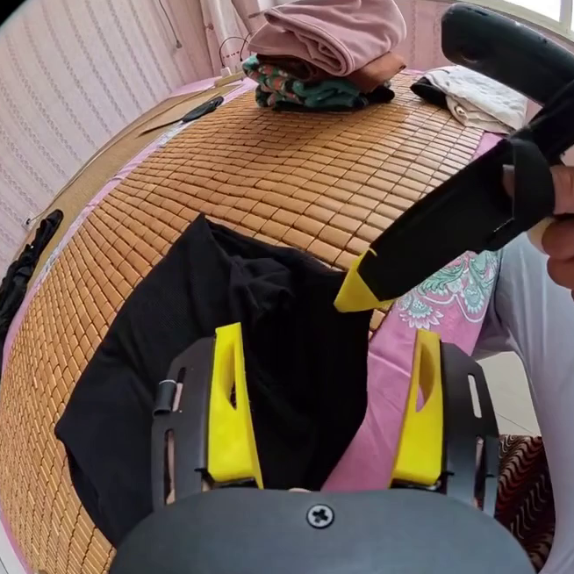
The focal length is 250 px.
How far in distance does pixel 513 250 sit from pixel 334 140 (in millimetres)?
366

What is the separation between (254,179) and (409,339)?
0.366 meters

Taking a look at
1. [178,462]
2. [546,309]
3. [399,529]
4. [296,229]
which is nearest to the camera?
[399,529]

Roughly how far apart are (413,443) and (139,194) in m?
0.719

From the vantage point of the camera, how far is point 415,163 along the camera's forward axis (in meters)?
0.348

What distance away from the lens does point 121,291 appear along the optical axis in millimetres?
394

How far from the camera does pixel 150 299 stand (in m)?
0.302

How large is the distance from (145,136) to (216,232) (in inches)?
39.17

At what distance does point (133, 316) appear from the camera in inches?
11.67

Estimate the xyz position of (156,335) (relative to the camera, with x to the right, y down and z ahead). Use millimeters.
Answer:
(-158, 53, 273)

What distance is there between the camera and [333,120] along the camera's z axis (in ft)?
1.598

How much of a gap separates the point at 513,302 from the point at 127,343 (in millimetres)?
497

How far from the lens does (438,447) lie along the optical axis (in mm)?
54

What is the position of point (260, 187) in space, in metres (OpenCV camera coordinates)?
(-0.048, -0.167, 0.403)

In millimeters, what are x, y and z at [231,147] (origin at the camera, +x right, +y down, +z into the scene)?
(-139, -326, 535)

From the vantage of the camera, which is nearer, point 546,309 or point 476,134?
point 546,309

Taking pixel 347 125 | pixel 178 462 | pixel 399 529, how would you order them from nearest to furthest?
1. pixel 399 529
2. pixel 178 462
3. pixel 347 125

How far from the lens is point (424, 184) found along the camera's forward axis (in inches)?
12.56

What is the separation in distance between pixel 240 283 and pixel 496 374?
82.8 centimetres

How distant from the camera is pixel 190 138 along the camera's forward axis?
2.210ft

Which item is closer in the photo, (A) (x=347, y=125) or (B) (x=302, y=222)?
(B) (x=302, y=222)

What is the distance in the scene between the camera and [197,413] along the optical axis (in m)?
0.075
